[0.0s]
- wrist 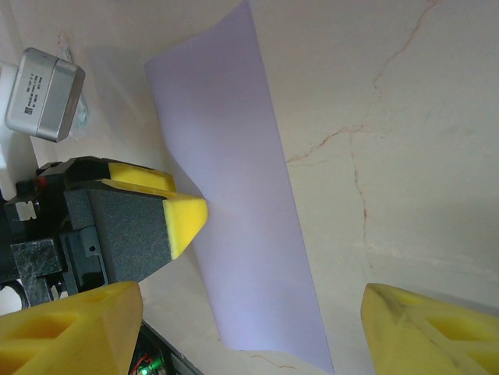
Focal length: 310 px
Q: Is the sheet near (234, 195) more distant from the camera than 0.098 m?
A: Yes
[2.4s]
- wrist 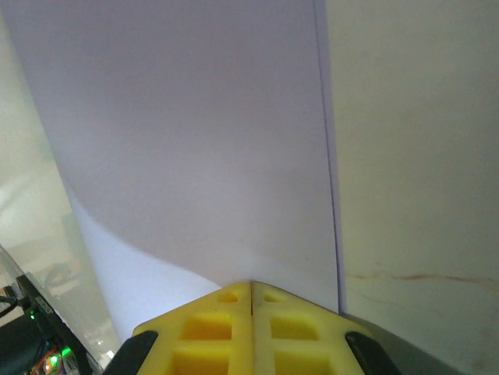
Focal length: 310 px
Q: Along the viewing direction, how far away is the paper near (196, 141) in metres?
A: 0.086 m
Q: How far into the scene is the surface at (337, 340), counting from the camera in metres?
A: 0.061 m
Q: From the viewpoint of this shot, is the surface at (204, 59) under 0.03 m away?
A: No
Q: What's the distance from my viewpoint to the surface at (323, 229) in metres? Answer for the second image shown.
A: 0.069 m
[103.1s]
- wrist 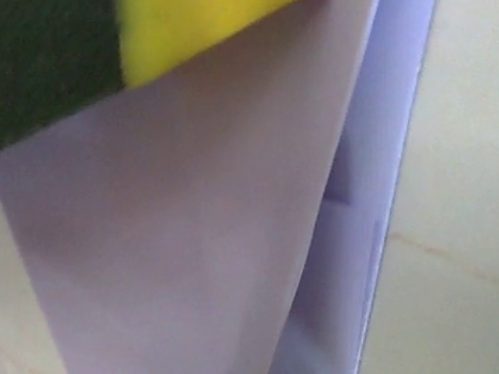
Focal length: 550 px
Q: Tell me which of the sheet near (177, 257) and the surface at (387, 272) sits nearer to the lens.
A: The surface at (387, 272)
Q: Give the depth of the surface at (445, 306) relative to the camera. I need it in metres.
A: 0.079 m
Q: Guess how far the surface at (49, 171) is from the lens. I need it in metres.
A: 0.136 m
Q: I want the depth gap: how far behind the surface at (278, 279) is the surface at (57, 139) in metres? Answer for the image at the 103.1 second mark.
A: 0.036 m
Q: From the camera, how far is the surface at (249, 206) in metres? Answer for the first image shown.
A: 0.181 m
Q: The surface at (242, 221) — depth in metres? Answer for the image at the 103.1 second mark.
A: 0.101 m
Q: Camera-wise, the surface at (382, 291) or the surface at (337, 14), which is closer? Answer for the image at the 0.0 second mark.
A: The surface at (382, 291)
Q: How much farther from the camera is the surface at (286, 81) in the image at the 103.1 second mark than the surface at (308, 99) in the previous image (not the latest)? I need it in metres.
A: 0.031 m
